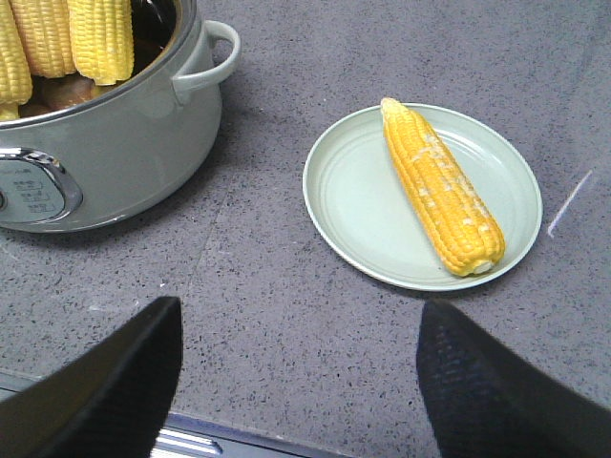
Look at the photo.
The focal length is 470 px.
Relative to the gripper, the plated cob is on the right.
Distance from the claw tips to the green plate is estimated at 29.2 cm.
The forward offset of the plated cob from the gripper's fingertips along the approach axis is 24.4 cm.
